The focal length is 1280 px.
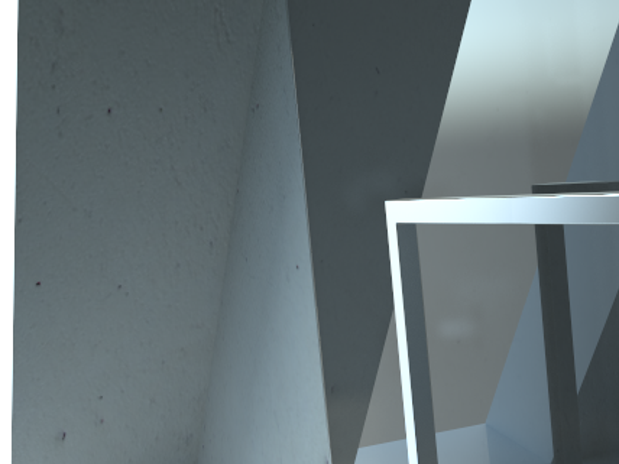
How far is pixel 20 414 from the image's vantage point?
2.76m

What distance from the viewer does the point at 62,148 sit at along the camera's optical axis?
2389mm

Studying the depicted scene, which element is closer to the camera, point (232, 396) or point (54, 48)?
point (54, 48)

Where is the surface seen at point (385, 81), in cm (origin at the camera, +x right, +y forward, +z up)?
(11, 193, 23)

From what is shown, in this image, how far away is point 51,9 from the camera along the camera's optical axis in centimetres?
221

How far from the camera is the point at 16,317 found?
2.60 metres

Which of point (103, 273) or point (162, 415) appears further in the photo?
point (162, 415)

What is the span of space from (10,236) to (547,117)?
51.4 inches

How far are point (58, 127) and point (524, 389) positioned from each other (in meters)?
1.09

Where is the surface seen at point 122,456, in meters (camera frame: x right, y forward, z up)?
(-0.43, 2.96, -0.52)

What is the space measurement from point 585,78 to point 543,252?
23 cm

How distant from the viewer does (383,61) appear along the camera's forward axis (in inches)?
75.9

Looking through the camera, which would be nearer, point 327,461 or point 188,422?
point 327,461

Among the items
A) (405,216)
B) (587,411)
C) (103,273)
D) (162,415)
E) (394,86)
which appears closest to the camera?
(587,411)

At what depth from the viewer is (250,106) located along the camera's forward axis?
2.47 m

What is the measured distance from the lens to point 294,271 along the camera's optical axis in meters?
2.36

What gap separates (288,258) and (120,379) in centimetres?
63

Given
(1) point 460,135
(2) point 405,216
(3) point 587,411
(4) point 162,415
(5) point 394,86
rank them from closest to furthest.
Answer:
(3) point 587,411 < (2) point 405,216 < (1) point 460,135 < (5) point 394,86 < (4) point 162,415

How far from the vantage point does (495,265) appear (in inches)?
66.4

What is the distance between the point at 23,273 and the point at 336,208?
724 millimetres

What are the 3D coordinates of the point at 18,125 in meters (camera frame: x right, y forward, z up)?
(-0.52, 2.32, 0.19)

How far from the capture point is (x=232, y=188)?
8.52ft

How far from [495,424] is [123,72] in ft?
3.30
